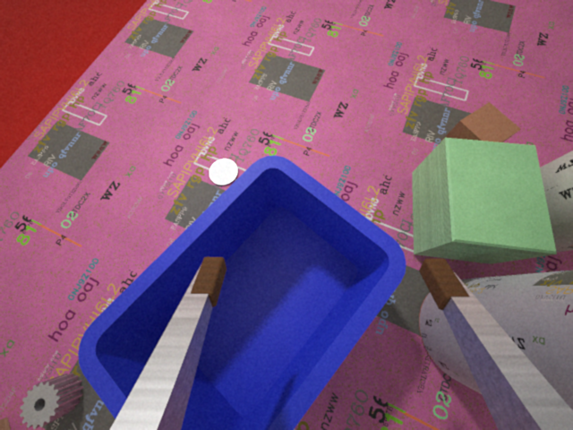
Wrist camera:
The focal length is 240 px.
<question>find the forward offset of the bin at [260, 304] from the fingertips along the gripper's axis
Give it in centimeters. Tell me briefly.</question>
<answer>Something like 4.3cm.</answer>
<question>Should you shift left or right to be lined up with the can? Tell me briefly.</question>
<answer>Right, I think.</answer>
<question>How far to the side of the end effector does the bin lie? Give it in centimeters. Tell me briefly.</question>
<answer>Just about 3.3cm left.</answer>
